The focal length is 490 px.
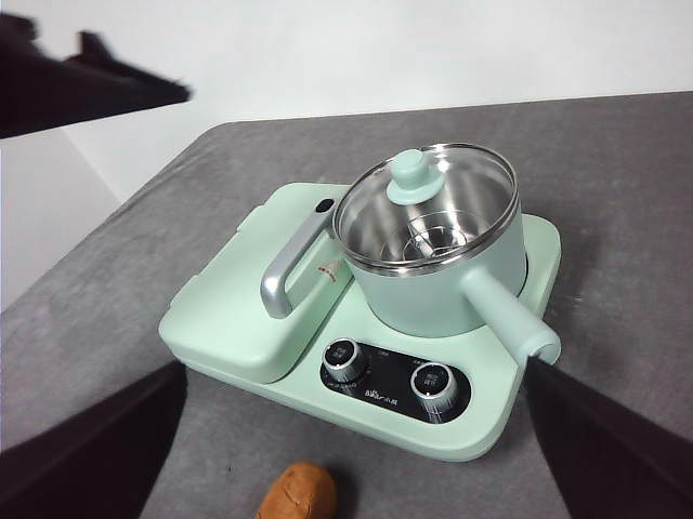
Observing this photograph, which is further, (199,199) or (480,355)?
(199,199)

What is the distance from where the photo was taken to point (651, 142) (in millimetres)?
584

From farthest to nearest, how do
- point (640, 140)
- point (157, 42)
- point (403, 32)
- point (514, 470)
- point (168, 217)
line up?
point (157, 42), point (168, 217), point (403, 32), point (640, 140), point (514, 470)

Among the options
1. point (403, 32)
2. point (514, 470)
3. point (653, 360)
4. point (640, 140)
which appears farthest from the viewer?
point (403, 32)

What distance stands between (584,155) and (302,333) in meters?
0.418

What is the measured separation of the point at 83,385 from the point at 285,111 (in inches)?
24.31

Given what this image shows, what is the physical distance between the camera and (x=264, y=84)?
0.949 m

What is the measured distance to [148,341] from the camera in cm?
62.2

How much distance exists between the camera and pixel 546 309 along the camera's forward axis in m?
0.465

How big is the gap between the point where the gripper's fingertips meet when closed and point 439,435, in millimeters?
259

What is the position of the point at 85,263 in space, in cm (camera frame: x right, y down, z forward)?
(-45.1, 0.9, 81.8)

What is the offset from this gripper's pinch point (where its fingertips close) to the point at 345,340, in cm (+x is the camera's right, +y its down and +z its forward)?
(-0.9, 4.2, 29.8)

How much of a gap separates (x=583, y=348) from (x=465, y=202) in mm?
163

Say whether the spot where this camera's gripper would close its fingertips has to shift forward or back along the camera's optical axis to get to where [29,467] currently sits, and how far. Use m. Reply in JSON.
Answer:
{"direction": "back", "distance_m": 0.048}

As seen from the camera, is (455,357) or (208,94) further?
(208,94)

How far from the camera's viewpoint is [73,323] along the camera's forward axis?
70.4 cm

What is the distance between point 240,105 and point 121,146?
0.507 m

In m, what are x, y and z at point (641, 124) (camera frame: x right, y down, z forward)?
(0.358, -0.167, 0.613)

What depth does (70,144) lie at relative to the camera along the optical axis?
144.8cm

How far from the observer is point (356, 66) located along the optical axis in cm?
83.0

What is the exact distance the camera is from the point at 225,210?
0.797 meters

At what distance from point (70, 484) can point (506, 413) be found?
1.085 feet

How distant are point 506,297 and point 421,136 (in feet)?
1.576

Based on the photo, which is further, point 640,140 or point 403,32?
point 403,32

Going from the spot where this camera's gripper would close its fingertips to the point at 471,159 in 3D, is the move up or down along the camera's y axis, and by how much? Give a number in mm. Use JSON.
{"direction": "up", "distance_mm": 116}

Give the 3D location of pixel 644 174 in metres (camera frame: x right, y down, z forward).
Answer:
(0.324, -0.094, 0.549)

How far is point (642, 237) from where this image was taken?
1.603 feet
